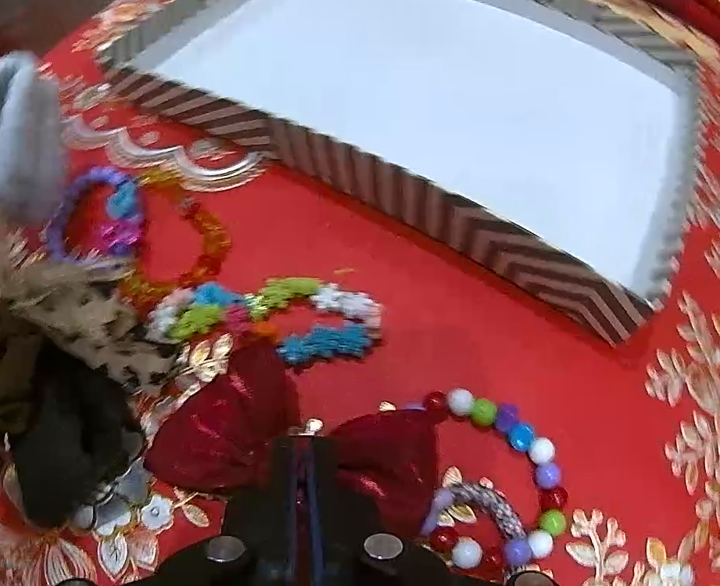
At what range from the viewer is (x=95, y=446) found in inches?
5.76

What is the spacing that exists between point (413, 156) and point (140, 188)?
0.141 m

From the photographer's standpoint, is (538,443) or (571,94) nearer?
(538,443)

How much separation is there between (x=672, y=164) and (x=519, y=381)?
166mm

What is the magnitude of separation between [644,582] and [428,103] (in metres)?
0.250

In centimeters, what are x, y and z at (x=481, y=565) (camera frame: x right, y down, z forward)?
(4.5, 9.2, 14.5)

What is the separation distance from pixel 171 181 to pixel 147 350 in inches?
4.37

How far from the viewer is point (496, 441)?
16.7 cm

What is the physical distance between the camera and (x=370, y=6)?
31.0 cm

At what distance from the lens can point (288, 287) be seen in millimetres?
191

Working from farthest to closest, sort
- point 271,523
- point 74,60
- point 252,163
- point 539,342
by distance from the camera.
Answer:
point 74,60
point 252,163
point 539,342
point 271,523

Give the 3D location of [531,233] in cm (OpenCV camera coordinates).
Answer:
(6.1, -2.2, 16.4)

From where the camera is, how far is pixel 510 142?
23.6 centimetres

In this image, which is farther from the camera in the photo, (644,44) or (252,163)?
(644,44)

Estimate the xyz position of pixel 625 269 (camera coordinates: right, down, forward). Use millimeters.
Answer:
(123, -13, 198)

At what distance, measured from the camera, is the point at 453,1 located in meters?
0.313

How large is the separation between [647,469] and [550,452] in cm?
4.9

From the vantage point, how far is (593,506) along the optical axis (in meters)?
0.153

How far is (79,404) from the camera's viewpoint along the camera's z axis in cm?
15.2

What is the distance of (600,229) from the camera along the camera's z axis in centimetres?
20.9

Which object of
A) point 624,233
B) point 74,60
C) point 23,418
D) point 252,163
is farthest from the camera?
point 74,60

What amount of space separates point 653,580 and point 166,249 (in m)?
0.254

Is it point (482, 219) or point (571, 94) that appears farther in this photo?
point (571, 94)
